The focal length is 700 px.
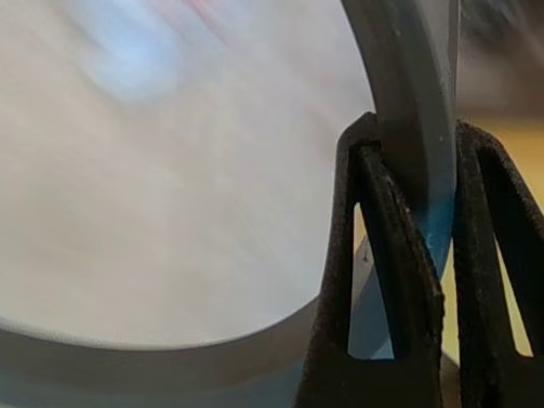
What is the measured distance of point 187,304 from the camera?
623mm

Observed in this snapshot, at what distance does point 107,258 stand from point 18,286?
68mm

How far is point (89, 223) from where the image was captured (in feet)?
1.92

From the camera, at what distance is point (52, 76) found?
55.5cm

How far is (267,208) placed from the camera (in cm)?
62.6

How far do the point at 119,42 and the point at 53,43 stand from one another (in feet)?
0.29

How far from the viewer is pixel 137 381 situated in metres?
0.20

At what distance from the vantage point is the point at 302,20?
59.9cm

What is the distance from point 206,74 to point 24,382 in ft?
1.33

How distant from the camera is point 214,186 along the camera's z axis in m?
0.61

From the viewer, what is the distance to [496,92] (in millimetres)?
611

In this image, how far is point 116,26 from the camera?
1.564 feet

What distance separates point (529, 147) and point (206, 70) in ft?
0.91

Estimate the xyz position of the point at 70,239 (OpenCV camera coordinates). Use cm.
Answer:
(-15.7, 2.7, 58.4)

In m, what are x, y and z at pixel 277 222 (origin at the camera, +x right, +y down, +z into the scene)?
(0.007, 0.016, 0.632)

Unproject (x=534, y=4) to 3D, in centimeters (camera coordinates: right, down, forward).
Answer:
(23.3, -17.7, 58.5)

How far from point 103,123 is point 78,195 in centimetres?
6.0
